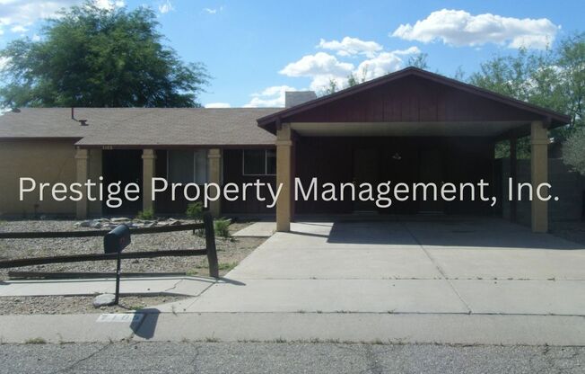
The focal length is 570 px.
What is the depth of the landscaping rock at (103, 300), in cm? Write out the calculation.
Edge pixels: (92, 302), (115, 298)
True span ≈ 30.6 cm
Span in pixels = √((115 - 92)² + (302 - 298)²) = 23 px
Depth = focal length × true span / span in pixels = 570 × 30.6 / 23 = 758.3 cm
